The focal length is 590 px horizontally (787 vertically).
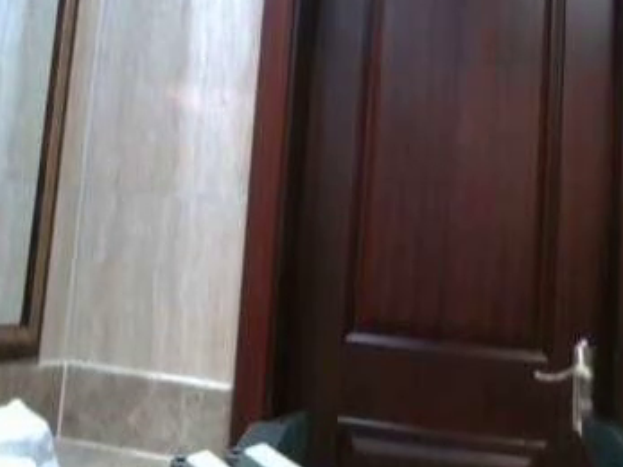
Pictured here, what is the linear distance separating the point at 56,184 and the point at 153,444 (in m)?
0.422

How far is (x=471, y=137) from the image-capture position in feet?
4.077

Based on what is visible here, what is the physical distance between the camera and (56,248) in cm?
128.9

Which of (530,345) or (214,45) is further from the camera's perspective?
(214,45)

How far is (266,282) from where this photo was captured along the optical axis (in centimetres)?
120.4

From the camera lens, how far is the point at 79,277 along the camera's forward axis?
132.1cm

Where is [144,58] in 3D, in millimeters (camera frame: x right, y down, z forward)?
(-351, -284, 1346)

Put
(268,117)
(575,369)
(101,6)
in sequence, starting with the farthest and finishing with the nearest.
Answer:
1. (101,6)
2. (268,117)
3. (575,369)

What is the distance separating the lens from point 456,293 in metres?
1.216

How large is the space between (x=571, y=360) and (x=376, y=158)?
0.528 m

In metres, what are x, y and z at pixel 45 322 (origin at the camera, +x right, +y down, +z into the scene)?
(-0.513, 0.131, 1.263)

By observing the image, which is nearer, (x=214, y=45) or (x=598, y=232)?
(x=598, y=232)

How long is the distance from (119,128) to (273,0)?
39.1 cm

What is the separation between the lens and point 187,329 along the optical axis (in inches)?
49.08

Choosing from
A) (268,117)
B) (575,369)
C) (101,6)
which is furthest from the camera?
(101,6)

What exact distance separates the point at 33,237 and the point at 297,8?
2.003 ft

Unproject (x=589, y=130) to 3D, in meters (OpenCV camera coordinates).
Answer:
(0.590, -0.167, 1.167)

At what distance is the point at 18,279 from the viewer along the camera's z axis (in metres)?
1.321

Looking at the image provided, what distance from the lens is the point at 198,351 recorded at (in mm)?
1234

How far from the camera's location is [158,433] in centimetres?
121.1

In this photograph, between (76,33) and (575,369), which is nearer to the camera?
(575,369)

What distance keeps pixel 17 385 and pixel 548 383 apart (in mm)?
1012

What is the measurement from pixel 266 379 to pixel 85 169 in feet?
1.725
